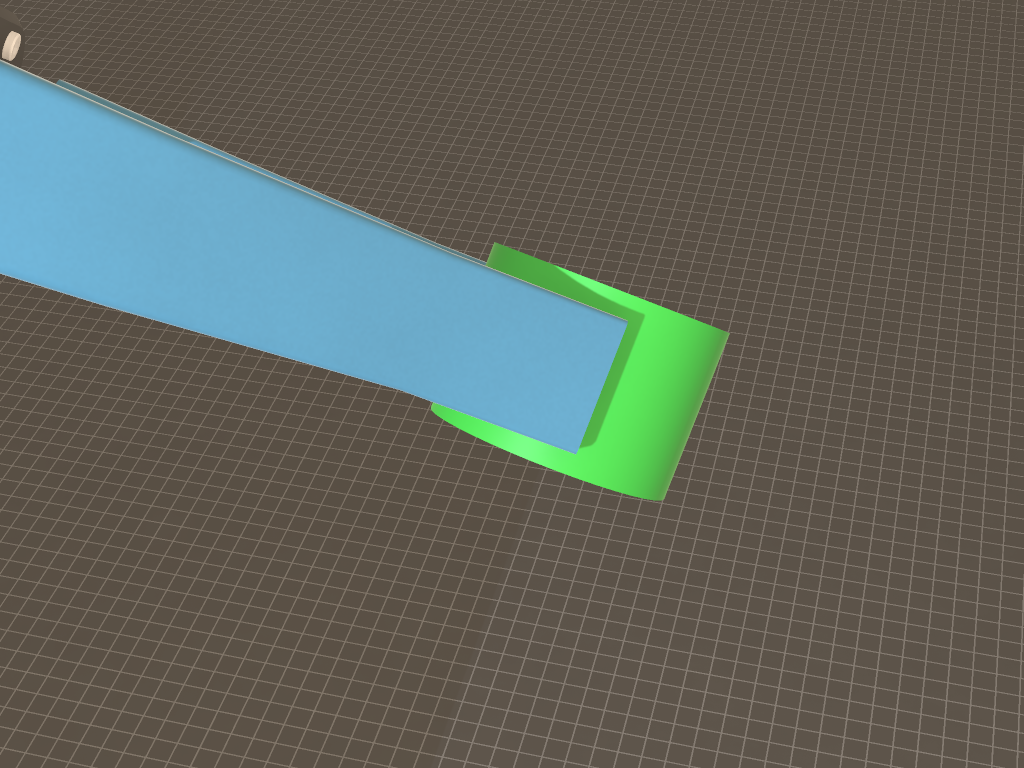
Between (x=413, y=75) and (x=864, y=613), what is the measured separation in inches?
41.62

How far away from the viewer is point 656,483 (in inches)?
10.79

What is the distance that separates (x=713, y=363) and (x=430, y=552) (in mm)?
1276

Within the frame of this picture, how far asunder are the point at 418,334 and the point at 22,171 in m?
0.062

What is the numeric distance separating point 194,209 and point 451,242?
1.692m

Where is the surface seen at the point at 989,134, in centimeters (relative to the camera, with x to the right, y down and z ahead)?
(59.3, -31.0, 207.6)

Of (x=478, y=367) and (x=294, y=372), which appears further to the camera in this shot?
(x=294, y=372)

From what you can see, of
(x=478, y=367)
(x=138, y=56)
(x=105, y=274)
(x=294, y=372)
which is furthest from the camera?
(x=138, y=56)

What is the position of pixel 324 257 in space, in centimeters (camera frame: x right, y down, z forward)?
(-2.7, -1.8, 24.2)

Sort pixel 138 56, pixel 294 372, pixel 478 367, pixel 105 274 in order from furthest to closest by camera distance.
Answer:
1. pixel 138 56
2. pixel 294 372
3. pixel 478 367
4. pixel 105 274

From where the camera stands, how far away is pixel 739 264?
1875 mm

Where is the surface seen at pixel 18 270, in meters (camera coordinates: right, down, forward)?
(-0.067, -0.015, 0.226)

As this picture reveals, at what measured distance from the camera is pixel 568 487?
1.601 metres

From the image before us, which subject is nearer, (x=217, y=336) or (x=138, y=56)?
(x=217, y=336)

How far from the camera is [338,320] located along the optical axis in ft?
0.805

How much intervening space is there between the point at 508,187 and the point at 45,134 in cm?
179.1

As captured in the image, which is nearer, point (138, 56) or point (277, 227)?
point (277, 227)

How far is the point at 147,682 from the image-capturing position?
142.5 cm

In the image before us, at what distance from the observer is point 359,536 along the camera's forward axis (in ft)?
5.103

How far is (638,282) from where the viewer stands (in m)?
1.852

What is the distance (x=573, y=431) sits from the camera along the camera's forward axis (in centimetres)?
25.8

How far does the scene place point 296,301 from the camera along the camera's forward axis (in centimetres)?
24.2
